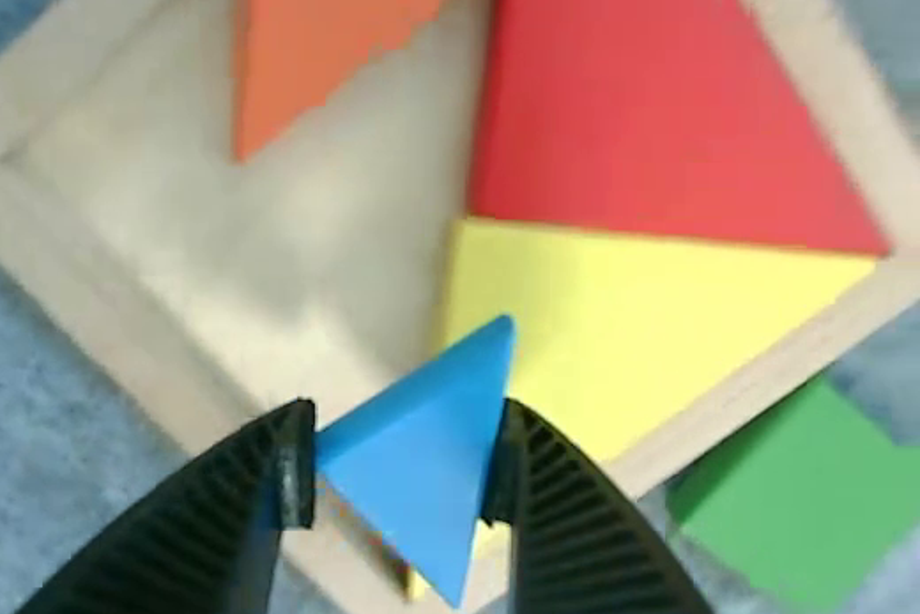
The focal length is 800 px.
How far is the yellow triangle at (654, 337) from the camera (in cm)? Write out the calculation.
Real span ≈ 3.5 cm
Edges: (645, 438), (664, 237)
Apparent span = sqrt((664 - 645)^2 + (438 - 237)^2) = 202 px
Depth = focal length * real span / apparent span = 800 * 3.5 / 202 = 13.9 cm
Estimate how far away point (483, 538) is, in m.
0.142
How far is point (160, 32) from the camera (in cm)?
12.1
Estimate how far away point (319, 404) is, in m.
0.140
